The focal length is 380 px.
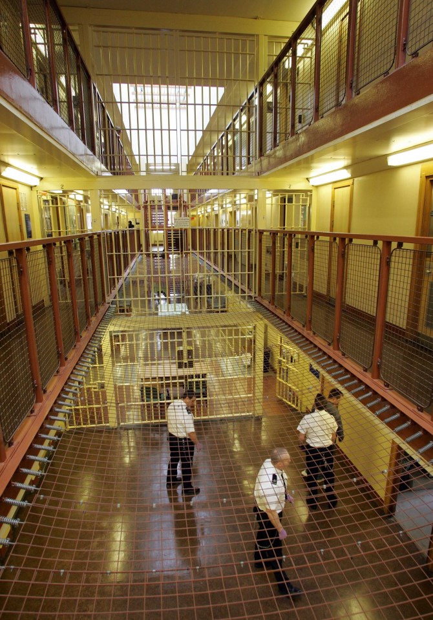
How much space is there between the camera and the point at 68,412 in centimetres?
245

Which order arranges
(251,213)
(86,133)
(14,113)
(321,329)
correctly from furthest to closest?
(251,213) > (86,133) > (321,329) > (14,113)

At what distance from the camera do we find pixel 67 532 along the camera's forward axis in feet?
14.6

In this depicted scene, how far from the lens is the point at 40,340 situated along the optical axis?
2936 mm

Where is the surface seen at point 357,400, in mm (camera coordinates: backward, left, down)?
(-2605, -965, 621)

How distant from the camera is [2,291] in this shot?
6.49 ft

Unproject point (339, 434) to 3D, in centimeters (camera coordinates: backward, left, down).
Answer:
(-413, -134, 136)

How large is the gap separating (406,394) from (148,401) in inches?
221

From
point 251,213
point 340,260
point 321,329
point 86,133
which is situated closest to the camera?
point 340,260

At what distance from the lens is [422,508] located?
14.9ft

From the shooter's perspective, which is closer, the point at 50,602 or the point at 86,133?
the point at 50,602

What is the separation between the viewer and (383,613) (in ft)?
10.8

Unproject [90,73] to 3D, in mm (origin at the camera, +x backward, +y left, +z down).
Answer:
(-5594, 1863, -3488)

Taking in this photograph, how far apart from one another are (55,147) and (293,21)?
4.92m

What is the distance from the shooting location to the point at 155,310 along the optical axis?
6.15 m

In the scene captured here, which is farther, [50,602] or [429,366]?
[50,602]

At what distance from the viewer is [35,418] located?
7.04 ft

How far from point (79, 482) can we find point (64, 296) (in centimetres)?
311

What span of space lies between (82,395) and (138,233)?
1321 centimetres

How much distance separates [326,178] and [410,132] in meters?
2.68

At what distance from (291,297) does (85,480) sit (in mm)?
3187

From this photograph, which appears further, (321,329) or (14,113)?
(321,329)

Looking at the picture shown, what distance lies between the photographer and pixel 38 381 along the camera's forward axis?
2293 mm
